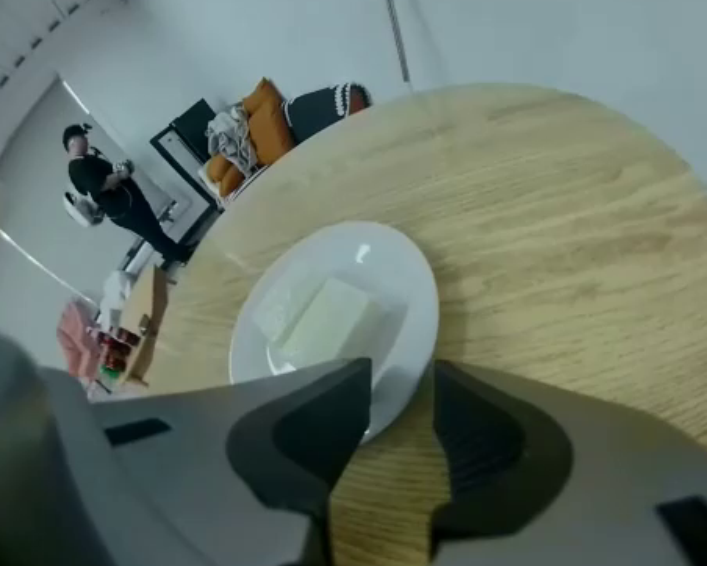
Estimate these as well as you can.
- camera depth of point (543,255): 104 millimetres
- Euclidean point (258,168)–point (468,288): 1698 millimetres
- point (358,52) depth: 601 millimetres
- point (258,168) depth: 1462 millimetres
